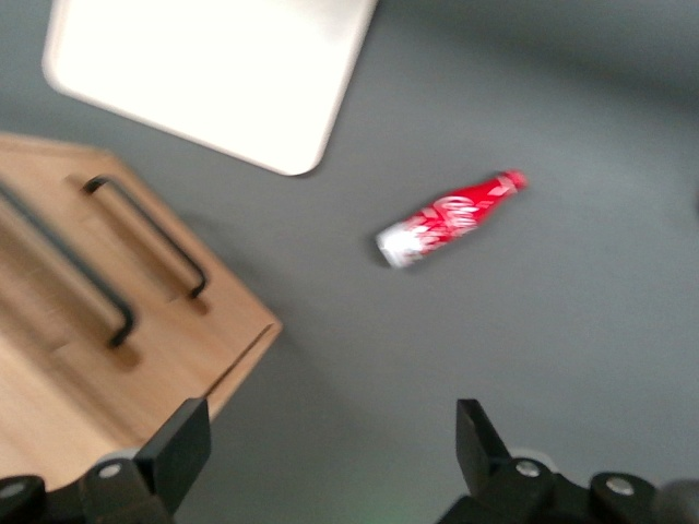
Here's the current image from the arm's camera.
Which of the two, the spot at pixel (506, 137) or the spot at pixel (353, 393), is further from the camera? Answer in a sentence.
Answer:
The spot at pixel (353, 393) is further away.
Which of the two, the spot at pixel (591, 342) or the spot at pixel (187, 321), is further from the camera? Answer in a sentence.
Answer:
The spot at pixel (591, 342) is further away.
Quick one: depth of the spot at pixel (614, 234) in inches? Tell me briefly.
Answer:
Maybe 21.4 inches.
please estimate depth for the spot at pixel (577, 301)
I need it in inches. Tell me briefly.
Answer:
22.2 inches, roughly.
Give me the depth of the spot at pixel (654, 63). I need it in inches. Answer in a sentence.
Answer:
It's roughly 19.7 inches from the lens.
